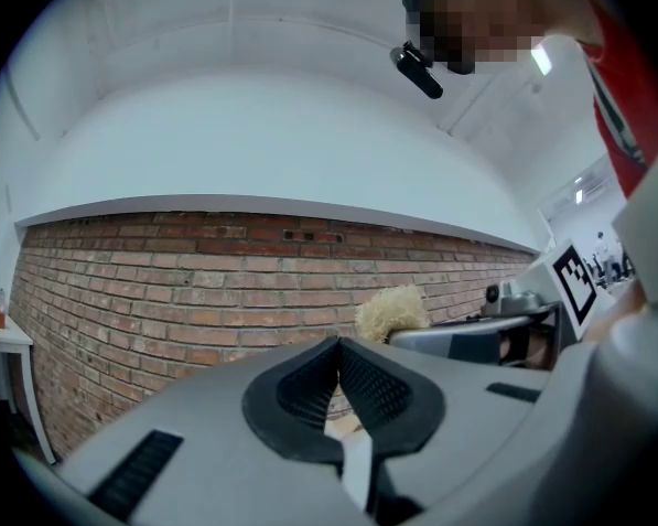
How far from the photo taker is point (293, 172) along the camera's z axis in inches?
21.06

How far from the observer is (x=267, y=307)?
1.678 feet

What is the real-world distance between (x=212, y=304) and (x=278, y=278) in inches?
9.15

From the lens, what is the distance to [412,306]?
122mm

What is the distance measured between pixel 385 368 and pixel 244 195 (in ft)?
1.80

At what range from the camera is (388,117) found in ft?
3.22

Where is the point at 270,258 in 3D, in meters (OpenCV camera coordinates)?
(-0.204, -0.015, 0.566)

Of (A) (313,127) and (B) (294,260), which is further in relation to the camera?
(A) (313,127)

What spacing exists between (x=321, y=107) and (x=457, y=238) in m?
1.18

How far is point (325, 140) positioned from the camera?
0.65m

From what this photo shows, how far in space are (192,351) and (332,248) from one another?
1.948 feet

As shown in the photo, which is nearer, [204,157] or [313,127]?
[204,157]

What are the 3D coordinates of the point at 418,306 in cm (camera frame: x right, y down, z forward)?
(7.2, 3.6, 12.3)

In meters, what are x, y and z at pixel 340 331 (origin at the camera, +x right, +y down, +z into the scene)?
(0.036, 0.232, 0.541)

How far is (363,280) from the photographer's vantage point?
2.054 feet

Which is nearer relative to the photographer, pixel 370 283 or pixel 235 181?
pixel 235 181

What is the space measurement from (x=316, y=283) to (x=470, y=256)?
1.01 m

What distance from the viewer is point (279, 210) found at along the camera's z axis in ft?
1.80

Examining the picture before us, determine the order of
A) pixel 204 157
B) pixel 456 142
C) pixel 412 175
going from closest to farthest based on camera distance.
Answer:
pixel 204 157 → pixel 412 175 → pixel 456 142

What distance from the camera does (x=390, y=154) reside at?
758 millimetres

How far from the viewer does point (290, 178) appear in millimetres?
523

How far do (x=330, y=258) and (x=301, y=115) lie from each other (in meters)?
0.78

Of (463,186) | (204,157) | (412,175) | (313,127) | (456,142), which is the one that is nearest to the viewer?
(204,157)
